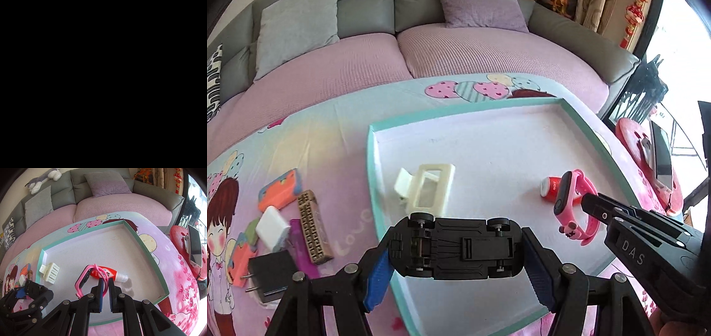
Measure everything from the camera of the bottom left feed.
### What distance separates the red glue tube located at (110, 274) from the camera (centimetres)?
14.7

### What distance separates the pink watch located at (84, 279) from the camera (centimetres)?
12.0

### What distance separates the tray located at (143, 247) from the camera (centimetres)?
17.1

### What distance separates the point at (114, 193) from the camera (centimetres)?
56.6

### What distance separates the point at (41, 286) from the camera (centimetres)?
9.5

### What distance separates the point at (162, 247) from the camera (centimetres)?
18.3

